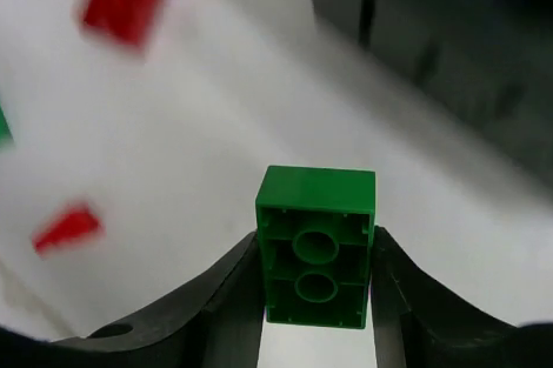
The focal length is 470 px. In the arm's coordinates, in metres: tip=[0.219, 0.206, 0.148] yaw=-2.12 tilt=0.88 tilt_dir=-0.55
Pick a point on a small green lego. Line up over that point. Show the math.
Small green lego: at (315, 212)
Going straight down, the gripper lands at: (319, 239)
Gap right in the image ≈ 0.000 m
Gap up in the image ≈ 0.010 m
Image right, in the arm's axes = (cos(yaw), sin(yaw)) = (cos(-2.12), sin(-2.12)) = (-0.522, -0.853)
Image up, in the arm's axes = (-sin(yaw), cos(yaw)) = (0.853, -0.522)
Move = gap right * image right + gap up * image up = 0.000 * (-0.522, -0.853) + 0.010 * (0.853, -0.522) = (0.009, -0.005) m
Target = tip + move = (0.219, 0.206) + (0.009, -0.005) = (0.228, 0.201) m
Distance to move = sqrt(0.009^2 + (-0.005)^2) = 0.010 m
Lined up already (within 0.02 m)? 0.010 < 0.02, so yes
